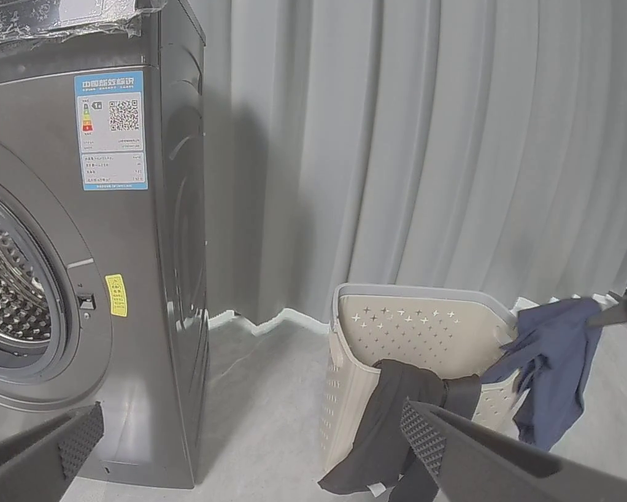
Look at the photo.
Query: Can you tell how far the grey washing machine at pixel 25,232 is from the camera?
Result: 259 mm
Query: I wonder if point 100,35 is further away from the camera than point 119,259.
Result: no
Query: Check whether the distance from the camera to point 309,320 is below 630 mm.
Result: no
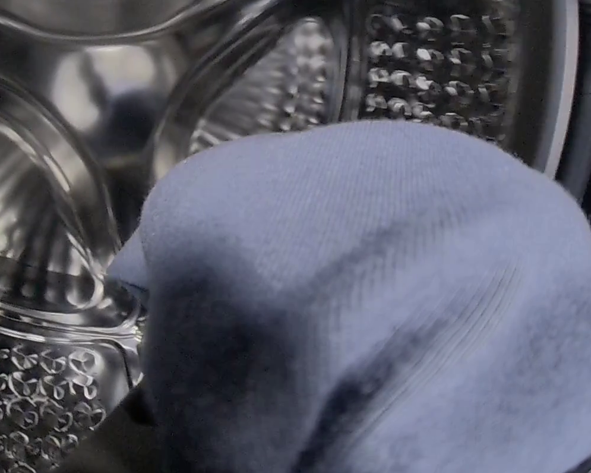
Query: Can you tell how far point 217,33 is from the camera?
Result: 192 mm
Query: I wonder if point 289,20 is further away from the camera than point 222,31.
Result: yes
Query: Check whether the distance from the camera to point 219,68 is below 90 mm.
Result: no
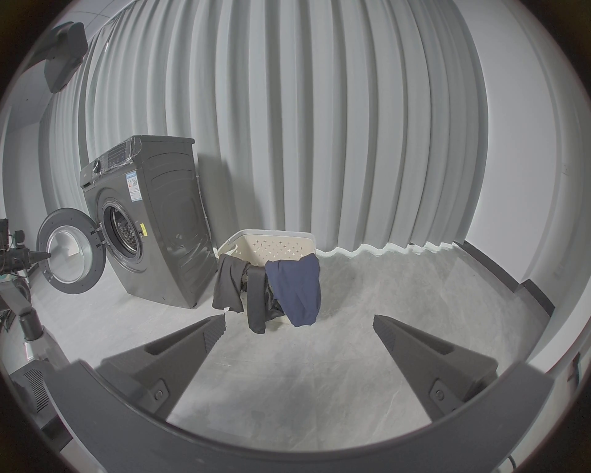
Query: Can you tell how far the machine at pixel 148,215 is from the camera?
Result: 474 mm
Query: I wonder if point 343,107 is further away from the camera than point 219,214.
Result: no
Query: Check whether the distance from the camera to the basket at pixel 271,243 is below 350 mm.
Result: no
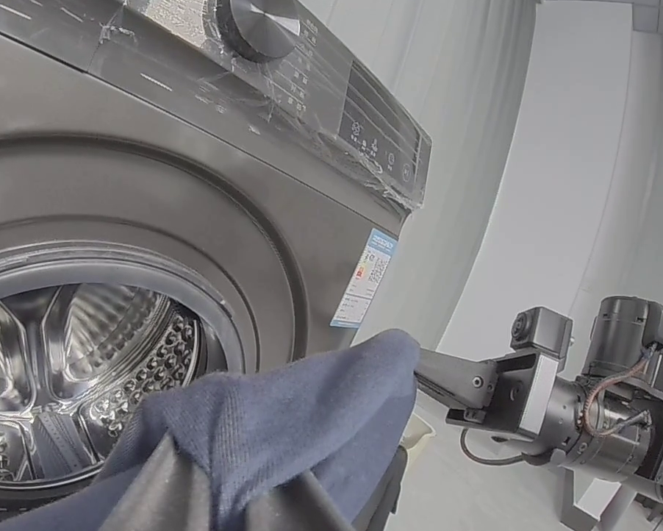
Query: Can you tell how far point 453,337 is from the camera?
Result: 2421 mm
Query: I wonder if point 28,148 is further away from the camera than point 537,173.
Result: no
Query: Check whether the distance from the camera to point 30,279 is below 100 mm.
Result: no
